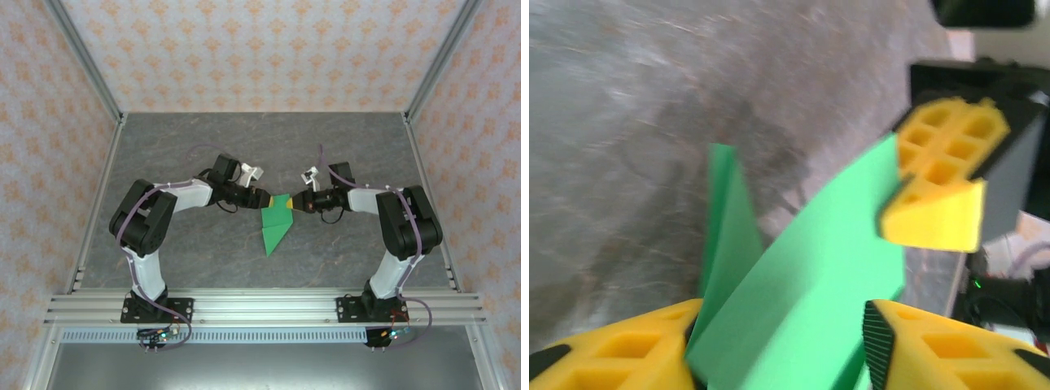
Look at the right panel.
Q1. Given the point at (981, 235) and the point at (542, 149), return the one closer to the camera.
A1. The point at (542, 149).

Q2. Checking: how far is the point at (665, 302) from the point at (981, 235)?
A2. About 0.128 m.

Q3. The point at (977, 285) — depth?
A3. About 0.409 m.

